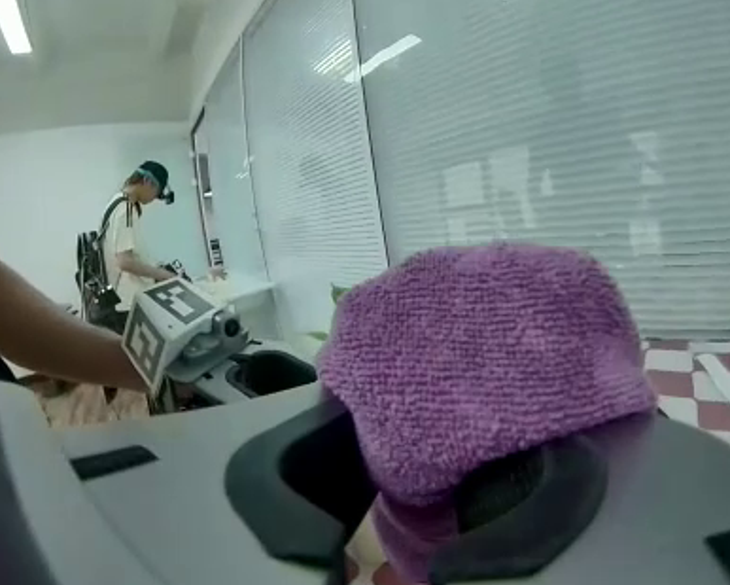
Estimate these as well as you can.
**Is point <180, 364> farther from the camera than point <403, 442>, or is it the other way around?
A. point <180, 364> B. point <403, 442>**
A.

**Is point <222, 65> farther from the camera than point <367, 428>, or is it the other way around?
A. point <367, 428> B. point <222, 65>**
B.

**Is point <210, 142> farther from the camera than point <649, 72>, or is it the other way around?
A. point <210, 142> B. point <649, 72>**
A.

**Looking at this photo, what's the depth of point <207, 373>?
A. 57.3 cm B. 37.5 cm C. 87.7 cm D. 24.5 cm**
D.

